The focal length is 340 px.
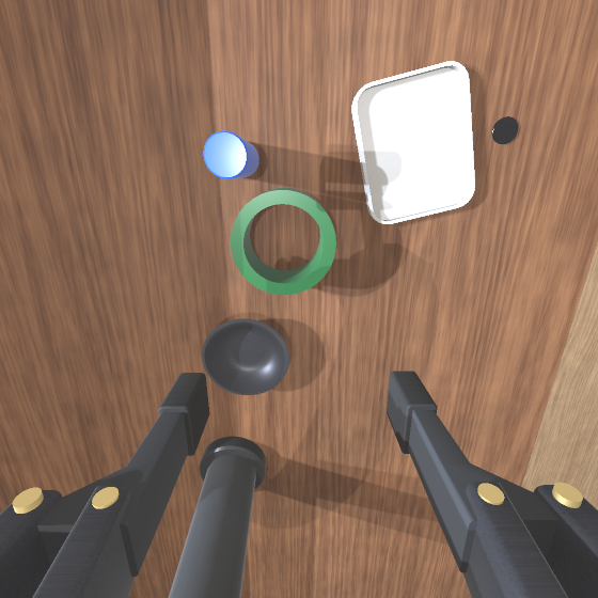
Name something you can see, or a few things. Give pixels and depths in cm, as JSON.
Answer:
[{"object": "coin", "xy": [505, 130], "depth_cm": 33.2}, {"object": "tray", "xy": [415, 142], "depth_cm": 33.4}, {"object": "bowl", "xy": [246, 357], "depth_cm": 41.6}, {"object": "cylinder", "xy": [230, 156], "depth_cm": 26.2}]

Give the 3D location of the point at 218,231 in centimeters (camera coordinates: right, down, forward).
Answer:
(-8.7, -7.3, 36.6)

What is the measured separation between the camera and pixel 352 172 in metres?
0.346

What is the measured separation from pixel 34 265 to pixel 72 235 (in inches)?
2.33

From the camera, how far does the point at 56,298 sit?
0.392 metres

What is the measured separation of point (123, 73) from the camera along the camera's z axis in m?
0.315

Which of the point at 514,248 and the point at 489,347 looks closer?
the point at 514,248

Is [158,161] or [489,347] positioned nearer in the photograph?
[158,161]

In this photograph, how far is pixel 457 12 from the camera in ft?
0.985

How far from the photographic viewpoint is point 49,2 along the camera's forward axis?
296mm

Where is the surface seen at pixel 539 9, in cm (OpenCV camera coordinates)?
(21.2, -25.5, 30.0)

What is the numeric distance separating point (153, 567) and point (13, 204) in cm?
57.7

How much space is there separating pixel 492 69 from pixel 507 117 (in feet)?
0.149

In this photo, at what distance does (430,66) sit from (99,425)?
560 millimetres

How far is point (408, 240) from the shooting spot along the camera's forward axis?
1.216 ft

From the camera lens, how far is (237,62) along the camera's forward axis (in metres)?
0.313

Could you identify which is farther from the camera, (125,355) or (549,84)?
(125,355)

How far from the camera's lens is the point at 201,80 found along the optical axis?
1.041ft
